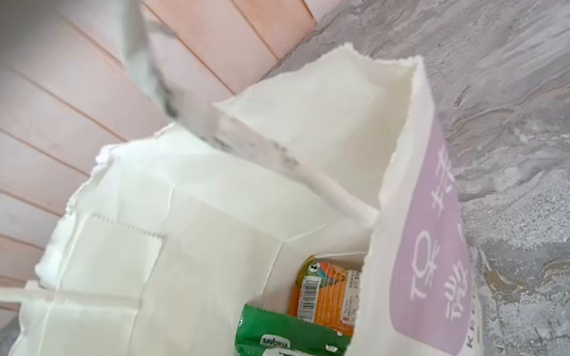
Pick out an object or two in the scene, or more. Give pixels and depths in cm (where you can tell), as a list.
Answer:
- paper bag (424,251)
- orange-backed pouch (327,290): 30.1 cm

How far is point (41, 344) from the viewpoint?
0.169 meters

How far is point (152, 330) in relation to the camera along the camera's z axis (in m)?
0.205

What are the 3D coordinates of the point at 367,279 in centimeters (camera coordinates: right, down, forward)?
(2.0, 2.3, 9.2)

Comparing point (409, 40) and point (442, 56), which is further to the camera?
point (409, 40)

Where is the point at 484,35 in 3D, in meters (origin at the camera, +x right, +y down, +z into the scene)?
(0.204, -0.133, 0.409)

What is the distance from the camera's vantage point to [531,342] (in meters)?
0.285

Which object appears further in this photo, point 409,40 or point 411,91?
point 409,40

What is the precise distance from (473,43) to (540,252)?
21.3 centimetres

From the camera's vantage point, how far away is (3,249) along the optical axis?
59.0 cm

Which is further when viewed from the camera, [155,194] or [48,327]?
[155,194]

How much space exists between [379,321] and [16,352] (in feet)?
0.527

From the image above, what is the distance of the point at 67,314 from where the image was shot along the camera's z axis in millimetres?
178

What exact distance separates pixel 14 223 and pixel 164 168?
19.37 inches

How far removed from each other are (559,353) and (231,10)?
0.452m

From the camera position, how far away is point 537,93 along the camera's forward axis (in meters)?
0.358

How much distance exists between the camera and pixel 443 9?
45.0 cm

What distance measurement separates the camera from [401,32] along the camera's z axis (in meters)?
0.466
